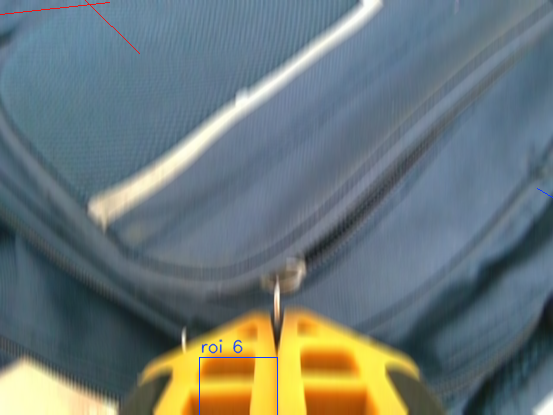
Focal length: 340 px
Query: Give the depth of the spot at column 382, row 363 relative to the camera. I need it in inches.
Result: 2.5 inches.
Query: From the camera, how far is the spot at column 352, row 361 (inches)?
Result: 2.7 inches.
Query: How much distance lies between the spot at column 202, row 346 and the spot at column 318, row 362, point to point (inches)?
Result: 1.0 inches.
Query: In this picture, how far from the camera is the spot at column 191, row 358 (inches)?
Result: 2.7 inches.
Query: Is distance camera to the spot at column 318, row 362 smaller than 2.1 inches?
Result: No.
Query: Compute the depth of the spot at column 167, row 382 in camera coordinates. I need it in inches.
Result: 2.4 inches.
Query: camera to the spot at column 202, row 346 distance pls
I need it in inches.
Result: 2.9 inches.
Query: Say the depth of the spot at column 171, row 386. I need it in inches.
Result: 2.3 inches.
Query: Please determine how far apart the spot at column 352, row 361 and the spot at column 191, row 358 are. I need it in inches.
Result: 1.3 inches.
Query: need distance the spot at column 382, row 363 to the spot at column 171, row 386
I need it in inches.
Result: 1.6 inches.
